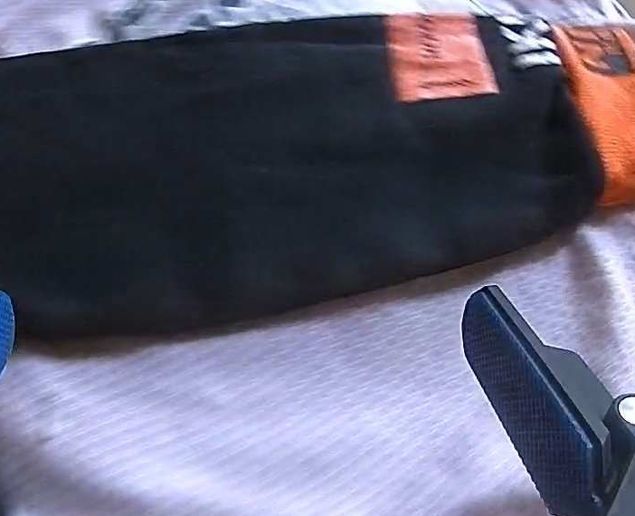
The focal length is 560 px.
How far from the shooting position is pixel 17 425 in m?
0.159

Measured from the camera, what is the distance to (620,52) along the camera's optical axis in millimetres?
220

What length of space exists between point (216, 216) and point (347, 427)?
86 mm

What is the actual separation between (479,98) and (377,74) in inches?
1.71

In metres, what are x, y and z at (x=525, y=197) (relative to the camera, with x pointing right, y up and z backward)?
(0.078, 0.019, -0.199)

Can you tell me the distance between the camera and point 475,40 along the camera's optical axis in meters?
0.224

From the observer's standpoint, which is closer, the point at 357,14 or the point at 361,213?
the point at 361,213

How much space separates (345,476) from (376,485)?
0.010 m

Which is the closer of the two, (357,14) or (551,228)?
(551,228)

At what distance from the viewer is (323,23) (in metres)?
0.228

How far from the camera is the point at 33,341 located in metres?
0.173

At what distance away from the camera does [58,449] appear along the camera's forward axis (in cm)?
15.7

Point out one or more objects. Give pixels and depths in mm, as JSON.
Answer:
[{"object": "orange cuff", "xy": [627, 123], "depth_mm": 204}, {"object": "pale strawberry-print quilt", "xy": [242, 449], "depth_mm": 168}, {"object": "sleeve", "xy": [205, 160], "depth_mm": 203}]

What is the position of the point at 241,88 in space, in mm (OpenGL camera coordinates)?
(-30, 68, -215)

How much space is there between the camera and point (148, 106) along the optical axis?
0.699 feet

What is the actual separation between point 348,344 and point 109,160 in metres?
0.114

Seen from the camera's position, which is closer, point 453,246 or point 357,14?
point 453,246

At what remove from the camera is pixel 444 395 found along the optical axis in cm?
17.9
